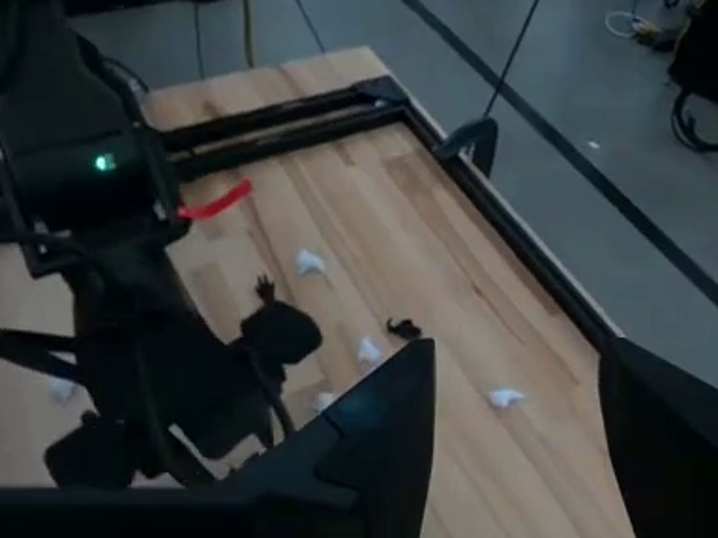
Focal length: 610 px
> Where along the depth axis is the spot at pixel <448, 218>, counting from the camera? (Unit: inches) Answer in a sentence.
The spot at pixel <448, 218> sits 28.2 inches from the camera.
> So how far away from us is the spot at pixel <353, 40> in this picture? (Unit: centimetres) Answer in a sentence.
Along the camera's viewing axis, the spot at pixel <353, 40> is 257.3 centimetres out.
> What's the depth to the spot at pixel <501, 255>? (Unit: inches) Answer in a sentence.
Along the camera's viewing axis, the spot at pixel <501, 255> is 26.7 inches out.
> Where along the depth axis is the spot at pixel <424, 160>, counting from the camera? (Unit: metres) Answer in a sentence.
From where the picture was taken, the spot at pixel <424, 160> is about 0.780 metres away.
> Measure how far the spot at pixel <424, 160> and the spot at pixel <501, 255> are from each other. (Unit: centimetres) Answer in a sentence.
From the spot at pixel <424, 160> to the spot at pixel <501, 255> it is 17.8 centimetres.
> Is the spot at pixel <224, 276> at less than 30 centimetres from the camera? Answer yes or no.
no
